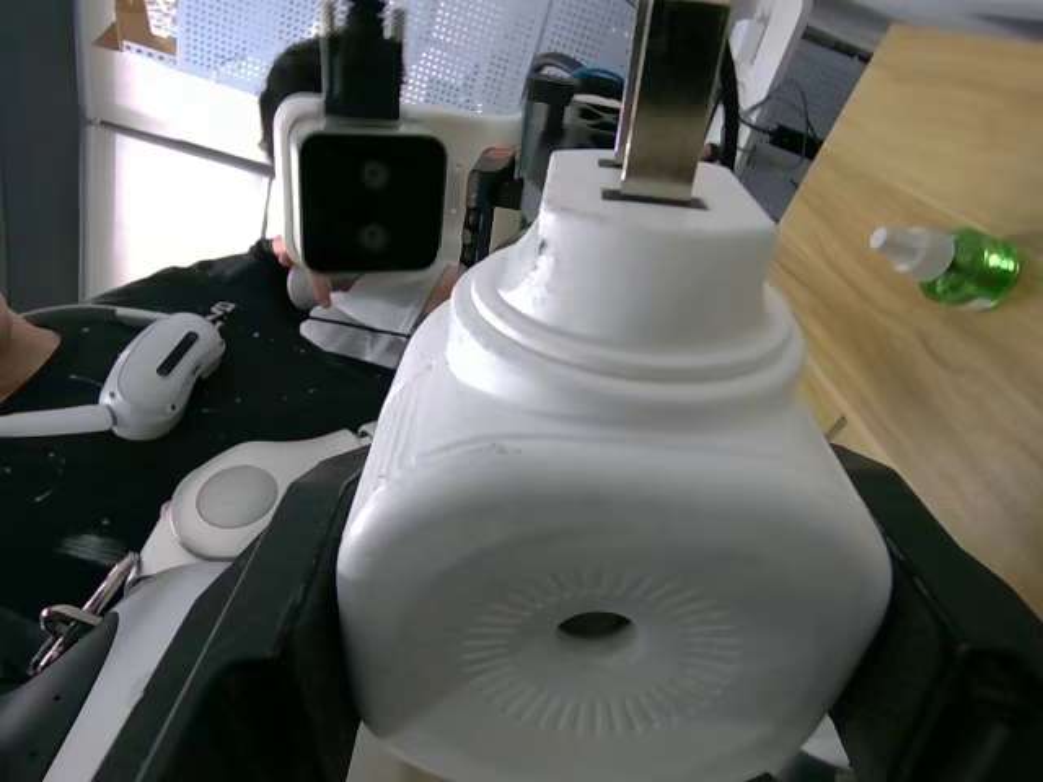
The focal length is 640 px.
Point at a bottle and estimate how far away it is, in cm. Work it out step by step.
Pixel: (965, 269)
Edge pixels: (943, 304), (946, 234)
Apparent size = sqrt((946 - 943)^2 + (304 - 234)^2) = 70 px
Real size: about 4.2 cm
Depth = focal length * real size / apparent size = 640 * 4.2 / 70 = 38.4 cm
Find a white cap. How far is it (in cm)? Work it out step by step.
Pixel: (921, 253)
Edge pixels: (912, 228), (912, 276)
Apparent size = 276 - 228 = 48 px
Real size: about 2.8 cm
Depth = focal length * real size / apparent size = 640 * 2.8 / 48 = 37.3 cm
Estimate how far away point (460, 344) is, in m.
0.068
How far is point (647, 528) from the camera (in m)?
0.059
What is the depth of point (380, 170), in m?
0.186
